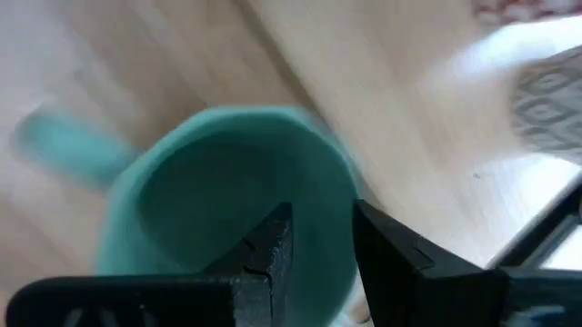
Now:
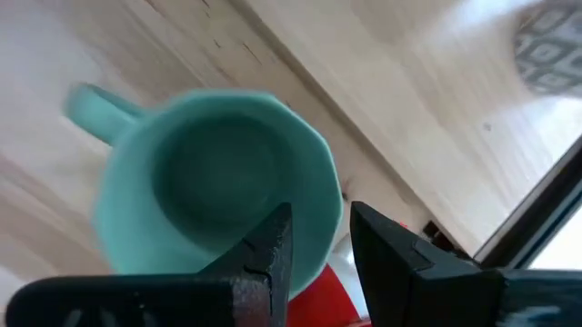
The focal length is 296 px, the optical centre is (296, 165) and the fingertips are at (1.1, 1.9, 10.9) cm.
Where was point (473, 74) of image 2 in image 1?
[471, 121]
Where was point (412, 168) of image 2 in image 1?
[403, 212]
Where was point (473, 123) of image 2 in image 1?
[465, 172]
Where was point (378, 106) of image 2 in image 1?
[378, 144]
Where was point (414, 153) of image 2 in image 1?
[407, 198]
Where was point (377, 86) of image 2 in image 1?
[380, 123]
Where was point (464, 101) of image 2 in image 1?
[459, 148]
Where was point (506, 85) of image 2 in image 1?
[500, 137]
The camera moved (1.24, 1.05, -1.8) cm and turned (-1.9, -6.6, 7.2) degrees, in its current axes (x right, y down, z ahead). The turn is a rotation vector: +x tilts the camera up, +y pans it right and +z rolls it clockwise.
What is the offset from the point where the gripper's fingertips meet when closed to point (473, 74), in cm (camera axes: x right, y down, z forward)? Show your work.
Same point in image 1: (471, 121)
Lens distortion: small
With the camera's turn undone = (471, 121) rotated by (1.9, 6.6, -7.2) degrees = (514, 81)
Shift in x = 514 - 473 = 41 px
Pixels from centre = 514 - 296 = 218 px
Depth = (focal length × move right - pixels from centre × move ahead) / shift = (296 × 1.24 - 218 × (-1.8)) / 41 = (367.04 - (-392.4)) / 41 = 759.44 / 41 = 18.5 cm
Right of the camera ≈ 11.2 cm
Down from the camera ≈ -5.8 cm
Offset = (right, down, depth) - fingertips = (11.2, -5.8, 18.5) - (1.1, 1.9, 10.9) = (10.1, -7.7, 7.6) cm
Between the fingers? no
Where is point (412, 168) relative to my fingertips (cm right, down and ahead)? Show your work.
Same point in image 1: (403, 212)
Lens distortion: small
With the camera's turn undone = (403, 212) rotated by (1.9, 6.6, -7.2) degrees = (448, 188)
Shift in x = 448 - 412 = 36 px
Pixels from centre = 448 - 296 = 152 px
Depth = (focal length × move right - pixels from centre × move ahead) / shift = (296 × 1.24 - 152 × (-1.8)) / 36 = (367.04 - (-273.6)) / 36 = 640.64 / 36 = 17.8 cm
Right of the camera = (x - centre x) × depth / focal length = (412 - 296) × 17.8 / 296 = 7.0 cm
Down from the camera = (y - centre y) × depth / focal length = (168 - 165) × 17.8 / 296 = 0.2 cm
Offset = (right, down, depth) - fingertips = (7.0, 0.2, 17.8) - (1.1, 1.9, 10.9) = (5.9, -1.7, 6.9) cm
Between the fingers? no
